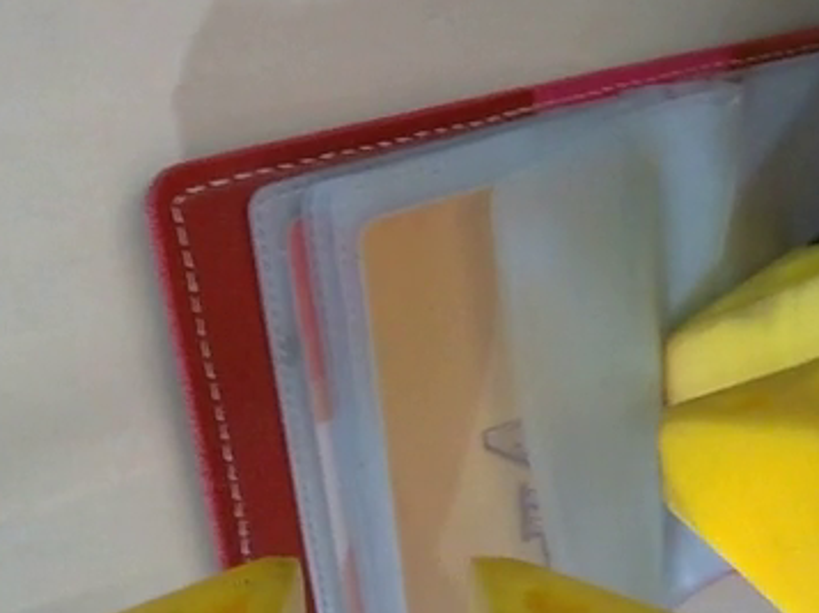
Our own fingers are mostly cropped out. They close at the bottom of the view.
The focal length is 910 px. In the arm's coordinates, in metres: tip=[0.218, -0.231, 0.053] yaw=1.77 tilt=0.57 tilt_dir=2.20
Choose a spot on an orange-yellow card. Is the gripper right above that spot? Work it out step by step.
Orange-yellow card: at (427, 453)
Where the gripper would land: (265, 485)
Gap right in the picture: about 0.024 m
Gap up in the picture: about 0.000 m
Picture right, in the arm's axes = (cos(yaw), sin(yaw)) = (cos(1.77), sin(1.77)) = (-0.198, 0.980)
Picture up, in the arm's axes = (-sin(yaw), cos(yaw)) = (-0.980, -0.198)
Move = gap right * picture right + gap up * picture up = 0.024 * (-0.198, 0.980) + 0.000 * (-0.980, -0.198) = (-0.005, 0.024) m
New position = tip + move = (0.218, -0.231) + (-0.005, 0.024) = (0.213, -0.207) m
Length of the move = sqrt((-0.005)^2 + 0.024^2) = 0.025 m
Lined up (within 0.02 m)? 0.025 >= 0.02, so no
